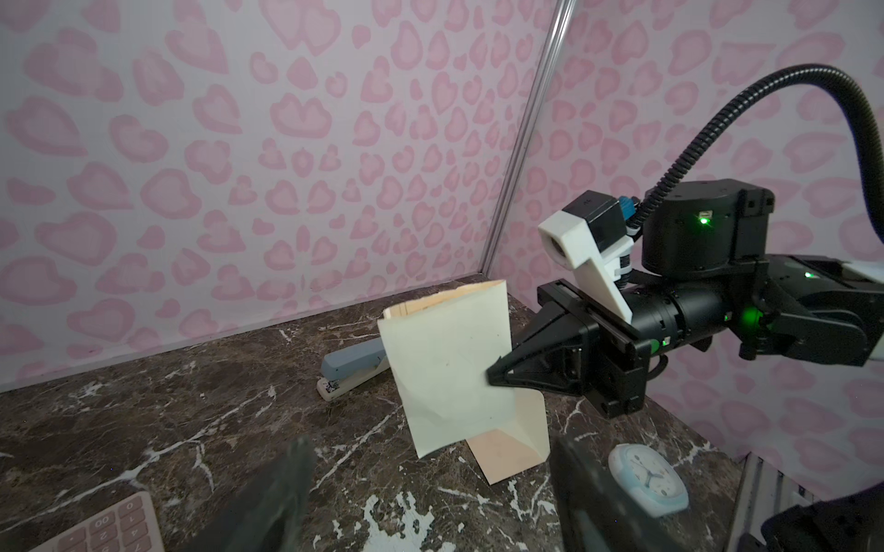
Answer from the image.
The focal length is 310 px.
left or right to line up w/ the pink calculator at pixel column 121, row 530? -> left
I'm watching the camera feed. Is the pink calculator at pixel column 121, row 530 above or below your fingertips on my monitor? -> below
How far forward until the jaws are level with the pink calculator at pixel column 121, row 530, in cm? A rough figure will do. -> 12 cm
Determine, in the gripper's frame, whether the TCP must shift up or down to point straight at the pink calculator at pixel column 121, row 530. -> down
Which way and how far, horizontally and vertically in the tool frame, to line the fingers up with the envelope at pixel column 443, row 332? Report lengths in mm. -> right 12 mm and down 48 mm
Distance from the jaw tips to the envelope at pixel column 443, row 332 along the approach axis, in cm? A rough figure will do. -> 12 cm
